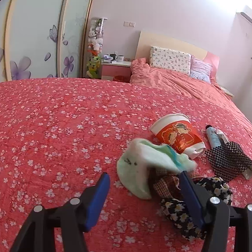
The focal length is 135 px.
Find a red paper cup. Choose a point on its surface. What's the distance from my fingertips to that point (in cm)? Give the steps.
Where the fingertips would meet: pixel (145, 177), depth ≈ 13.1 cm
Red paper cup: pixel (177, 137), depth ≈ 21.6 cm
Ahead = object depth − fingertip depth = 21.6 − 13.1 = 8.5 cm
Right of the fingertips ≈ 5.2 cm
Down from the fingertips ≈ -4.3 cm
Distance = √(ahead² + right² + down²) = √(8.5² + 5.2² + (-4.3)²) = 10.9 cm
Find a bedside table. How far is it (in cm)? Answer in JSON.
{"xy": [115, 69], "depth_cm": 165.7}
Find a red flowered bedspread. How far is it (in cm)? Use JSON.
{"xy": [47, 135], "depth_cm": 19.5}
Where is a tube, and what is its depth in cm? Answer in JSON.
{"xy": [212, 139], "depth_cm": 27.2}
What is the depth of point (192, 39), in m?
1.671
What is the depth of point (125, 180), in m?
0.165
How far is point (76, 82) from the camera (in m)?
0.370
